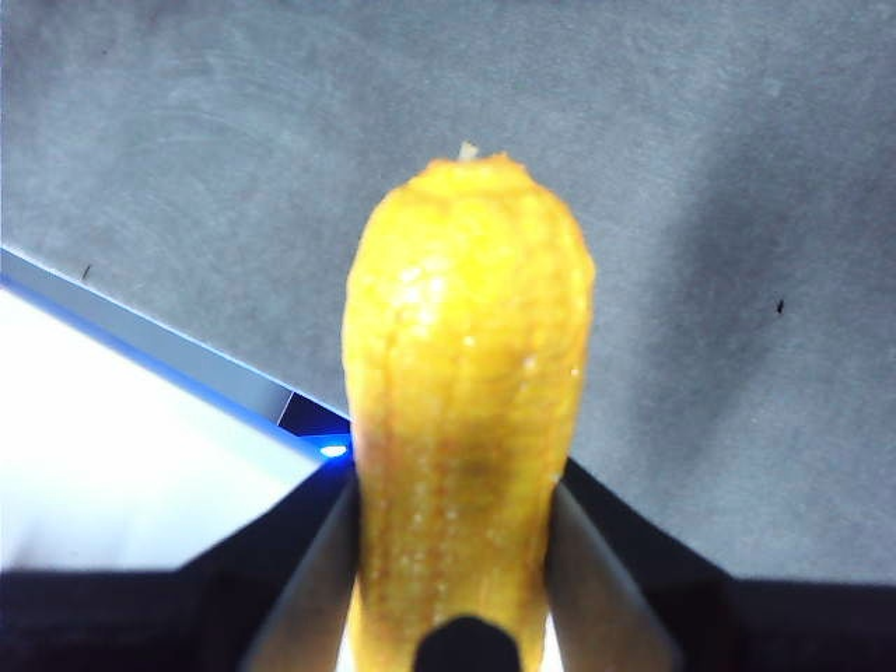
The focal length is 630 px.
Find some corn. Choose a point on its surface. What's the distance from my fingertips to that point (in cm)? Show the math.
Where the fingertips would meet: at (458, 455), depth ≈ 13.4 cm
Corn: at (468, 318), depth ≈ 9.1 cm
Ahead = object depth - fingertip depth = 9.1 - 13.4 = -4.3 cm
Right of the fingertips ≈ 0.1 cm
Down from the fingertips ≈ -2.8 cm
Total distance = √(ahead² + right² + down²) = √((-4.3)² + 0.1² + (-2.8)²) = 5.1 cm
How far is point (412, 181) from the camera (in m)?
0.10
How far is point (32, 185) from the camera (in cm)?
35.6
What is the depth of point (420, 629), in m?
0.11
